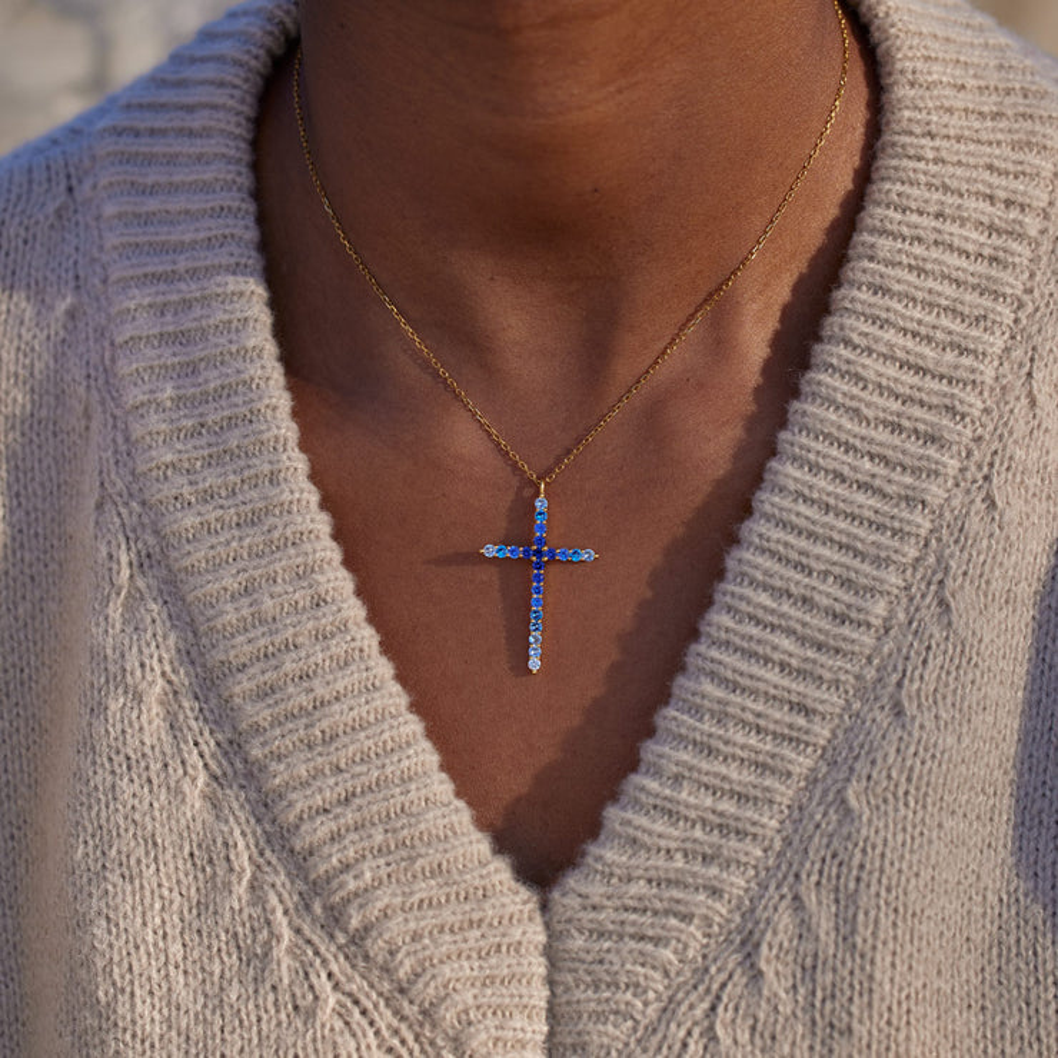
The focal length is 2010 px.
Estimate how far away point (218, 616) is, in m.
0.416
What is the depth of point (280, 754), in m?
0.411
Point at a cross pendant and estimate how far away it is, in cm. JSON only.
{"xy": [538, 569], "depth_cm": 42.2}
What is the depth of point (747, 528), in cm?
40.8
